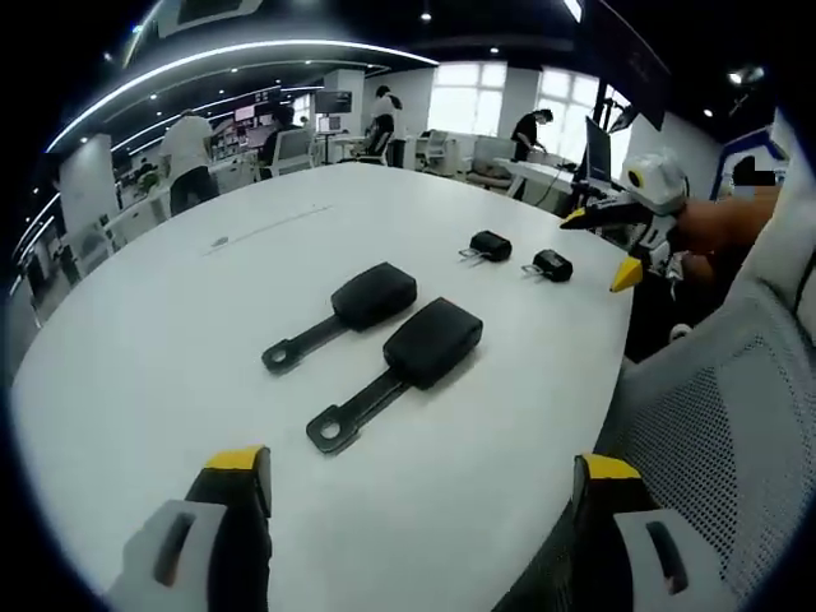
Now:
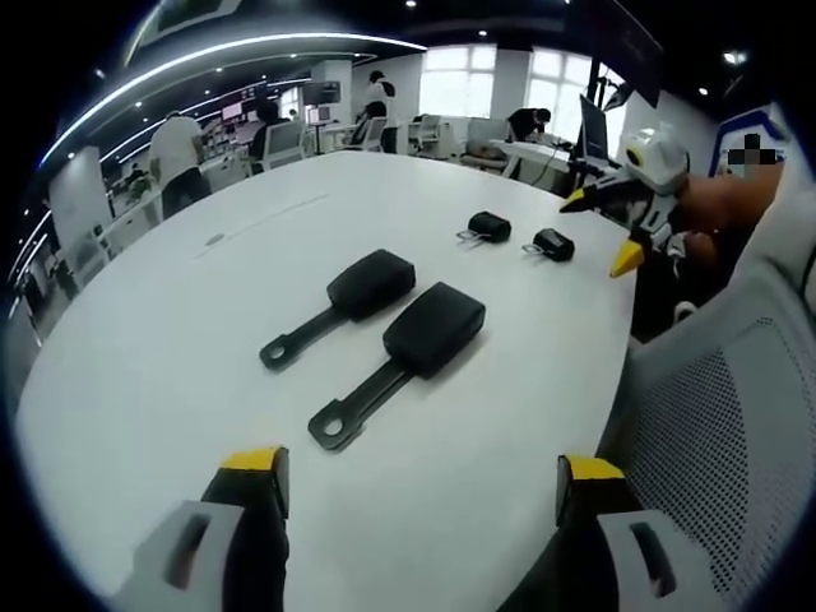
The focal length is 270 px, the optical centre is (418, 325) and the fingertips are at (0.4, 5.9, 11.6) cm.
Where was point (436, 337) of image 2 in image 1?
[435, 350]
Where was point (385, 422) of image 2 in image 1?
[383, 428]
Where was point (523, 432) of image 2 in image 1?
[516, 444]
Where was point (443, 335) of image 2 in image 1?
[442, 348]
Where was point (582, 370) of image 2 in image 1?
[574, 387]
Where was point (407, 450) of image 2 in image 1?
[402, 457]
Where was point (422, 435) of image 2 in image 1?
[418, 443]
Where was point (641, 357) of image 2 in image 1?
[634, 376]
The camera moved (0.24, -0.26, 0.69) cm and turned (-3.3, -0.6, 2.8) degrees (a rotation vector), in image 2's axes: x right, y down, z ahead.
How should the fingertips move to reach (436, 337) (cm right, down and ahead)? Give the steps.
Match in image 1: (435, 350)
Lens distortion: small
With the camera's turn undone = (435, 350) rotated by (3.3, 0.6, -2.8) degrees = (439, 333)
Disparity in y = 333 - 337 = -4 px, too small to triangulate
Estimated depth: about 18.7 cm
Right of the camera = (x - centre x) * depth / focal length = (436 - 418) * 18.7 / 270 = 1.2 cm
Down from the camera = (y - centre y) * depth / focal length = (337 - 325) * 18.7 / 270 = 0.8 cm
Offset = (right, down, depth) - fingertips = (1.2, 0.8, 18.7) - (0.4, 5.9, 11.6) = (0.8, -5.1, 7.1) cm
Would the fingertips close on that exact spot? no
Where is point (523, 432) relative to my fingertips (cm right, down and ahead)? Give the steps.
Match in image 1: (516, 444)
Lens distortion: too large to triangulate
Estimated depth: about 16.1 cm
Right of the camera: about 7.0 cm
Down from the camera: about 7.2 cm
Offset = (right, down, depth) - fingertips = (7.0, 7.2, 16.1) - (0.4, 5.9, 11.6) = (6.6, 1.3, 4.5) cm
Would the fingertips close on that exact spot? no
